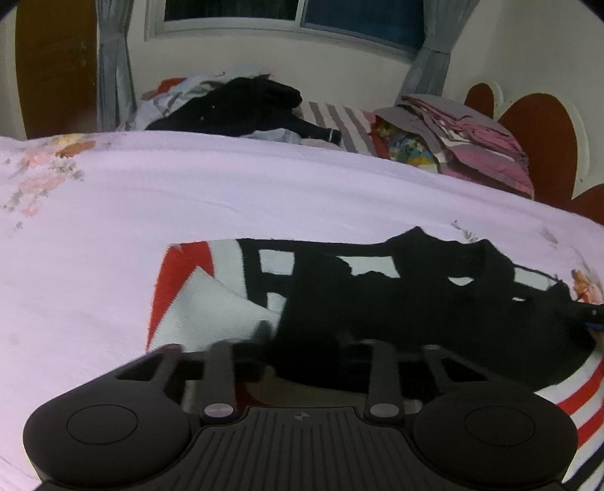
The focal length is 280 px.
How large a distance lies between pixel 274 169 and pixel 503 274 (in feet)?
0.88

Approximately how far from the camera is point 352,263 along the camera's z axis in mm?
215

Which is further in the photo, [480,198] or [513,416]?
[480,198]

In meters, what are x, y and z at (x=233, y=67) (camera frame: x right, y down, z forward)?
(-0.381, -1.074, 1.244)

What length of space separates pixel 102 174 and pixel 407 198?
347mm

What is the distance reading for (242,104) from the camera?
2.824 feet

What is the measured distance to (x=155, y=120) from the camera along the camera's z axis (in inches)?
30.16

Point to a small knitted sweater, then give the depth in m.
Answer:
(234, 302), 0.159 m

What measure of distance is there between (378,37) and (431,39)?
0.32 metres

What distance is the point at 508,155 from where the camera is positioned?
78.3 cm

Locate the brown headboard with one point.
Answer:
(540, 144)

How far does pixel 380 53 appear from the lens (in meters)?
1.27

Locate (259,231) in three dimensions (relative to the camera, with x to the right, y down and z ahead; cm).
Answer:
(-3.5, -2.6, 22.6)

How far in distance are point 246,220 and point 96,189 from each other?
0.568 ft

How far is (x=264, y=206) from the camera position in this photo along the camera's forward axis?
248 millimetres

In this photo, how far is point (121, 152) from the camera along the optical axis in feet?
0.91

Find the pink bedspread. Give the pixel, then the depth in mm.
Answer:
(189,189), 249 mm

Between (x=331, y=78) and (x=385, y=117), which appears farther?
(x=331, y=78)

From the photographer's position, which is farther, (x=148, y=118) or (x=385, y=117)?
(x=385, y=117)

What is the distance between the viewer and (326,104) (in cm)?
141.5
